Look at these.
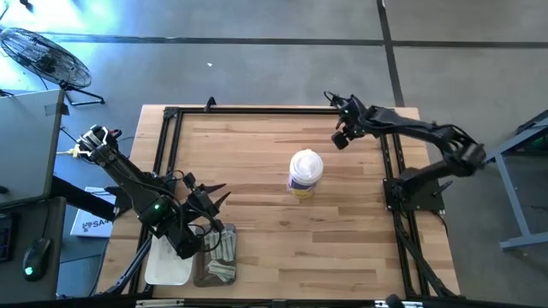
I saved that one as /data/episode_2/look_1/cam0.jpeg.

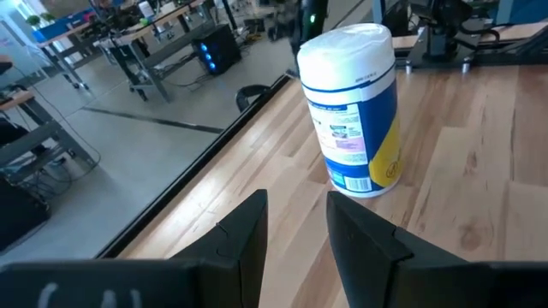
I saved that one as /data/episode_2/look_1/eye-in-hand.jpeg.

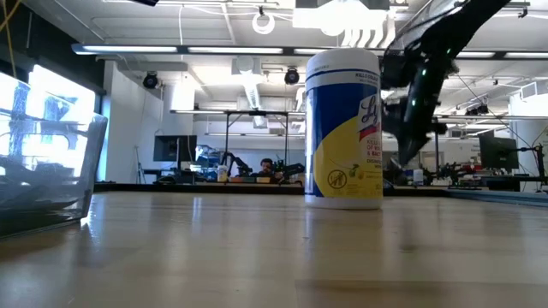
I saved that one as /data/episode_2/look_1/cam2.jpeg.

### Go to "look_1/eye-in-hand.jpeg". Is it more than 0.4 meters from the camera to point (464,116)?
Yep

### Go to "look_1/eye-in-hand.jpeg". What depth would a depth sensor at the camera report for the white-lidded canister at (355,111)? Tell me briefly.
0.30 meters.

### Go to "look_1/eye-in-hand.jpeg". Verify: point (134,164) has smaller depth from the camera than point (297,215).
Nope

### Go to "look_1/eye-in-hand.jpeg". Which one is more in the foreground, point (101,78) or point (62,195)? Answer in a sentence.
Point (62,195) is nearer.

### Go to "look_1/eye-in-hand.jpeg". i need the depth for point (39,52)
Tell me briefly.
About 4.50 meters from the camera.

